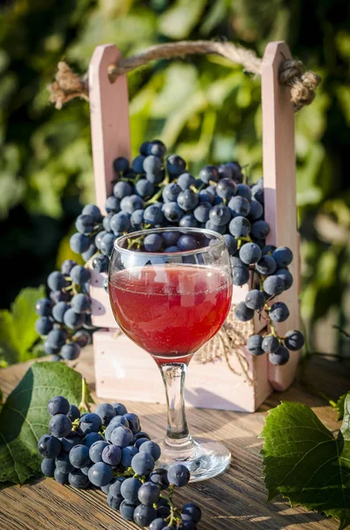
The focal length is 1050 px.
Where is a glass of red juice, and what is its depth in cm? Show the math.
Location: (174, 321)
Endpoints: (163, 229), (195, 480)
Size in pixels = sqrt((195 - 163)^2 + (480 - 229)^2) = 253 px
Physical size ≈ 15.3 cm
Distance from the camera = focal length * physical size / size in pixels = 1050 * 15.3 / 253 = 63.5 cm
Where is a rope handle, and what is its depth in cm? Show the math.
Location: (185, 49)
Endpoints: (55, 75), (317, 75)
Size in pixels = 317 - 55 = 262 px
Physical size ≈ 19.1 cm
Distance from the camera = focal length * physical size / size in pixels = 1050 * 19.1 / 262 = 76.5 cm
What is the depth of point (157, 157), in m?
0.75
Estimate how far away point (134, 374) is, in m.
0.76
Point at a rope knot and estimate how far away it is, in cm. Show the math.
Location: (299, 82)
Endpoints: (287, 59), (309, 103)
Size in pixels = sqrt((309 - 287)^2 + (103 - 59)^2) = 49 px
Physical size ≈ 3.4 cm
Distance from the camera = focal length * physical size / size in pixels = 1050 * 3.4 / 49 = 72.9 cm
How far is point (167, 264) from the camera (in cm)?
62.0
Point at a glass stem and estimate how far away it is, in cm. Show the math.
Location: (175, 405)
Endpoints: (172, 362), (179, 449)
Size in pixels = sqrt((179 - 172)^2 + (449 - 362)^2) = 87 px
Physical size ≈ 5.5 cm
Distance from the camera = focal length * physical size / size in pixels = 1050 * 5.5 / 87 = 66.4 cm
